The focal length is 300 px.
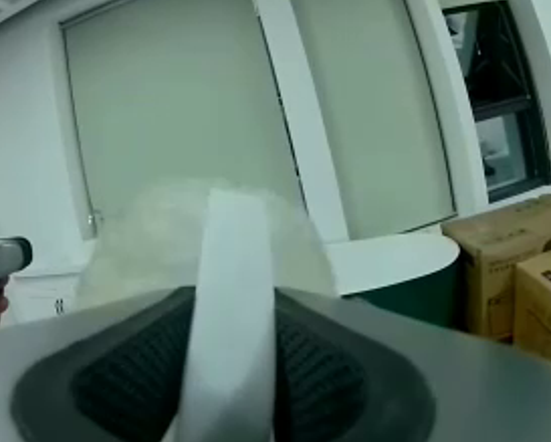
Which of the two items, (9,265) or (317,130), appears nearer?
(9,265)

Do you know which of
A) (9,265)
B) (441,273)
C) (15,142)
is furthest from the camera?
(15,142)

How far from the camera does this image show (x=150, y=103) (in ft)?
5.992

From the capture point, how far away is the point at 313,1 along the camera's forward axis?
5.398 ft

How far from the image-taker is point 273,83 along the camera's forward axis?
1769mm

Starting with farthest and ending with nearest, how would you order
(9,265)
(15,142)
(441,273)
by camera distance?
(15,142), (441,273), (9,265)

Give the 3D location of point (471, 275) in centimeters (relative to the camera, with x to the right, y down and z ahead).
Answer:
(88.3, 28.3, 133.9)

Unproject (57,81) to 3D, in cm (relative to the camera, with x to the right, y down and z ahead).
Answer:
(-157.3, -92.3, 169.8)

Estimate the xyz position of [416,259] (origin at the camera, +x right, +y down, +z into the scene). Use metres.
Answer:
(0.656, 0.198, 1.432)

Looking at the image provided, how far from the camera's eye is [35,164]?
1819 millimetres

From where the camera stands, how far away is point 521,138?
2072 mm

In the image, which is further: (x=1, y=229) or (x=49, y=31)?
(x=1, y=229)

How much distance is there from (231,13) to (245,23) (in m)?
0.125

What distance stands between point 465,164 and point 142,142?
2.089 m

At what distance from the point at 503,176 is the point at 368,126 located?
4.191ft

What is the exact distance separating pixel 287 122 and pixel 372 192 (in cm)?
72.3

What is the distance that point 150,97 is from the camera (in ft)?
5.958

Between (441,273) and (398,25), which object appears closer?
(441,273)

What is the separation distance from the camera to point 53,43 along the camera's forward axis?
64.14 inches

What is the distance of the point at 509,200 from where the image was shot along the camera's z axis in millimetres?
1969

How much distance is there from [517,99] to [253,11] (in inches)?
79.49

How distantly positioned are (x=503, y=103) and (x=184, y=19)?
235.5 centimetres

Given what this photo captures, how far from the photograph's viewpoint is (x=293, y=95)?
1.669 metres
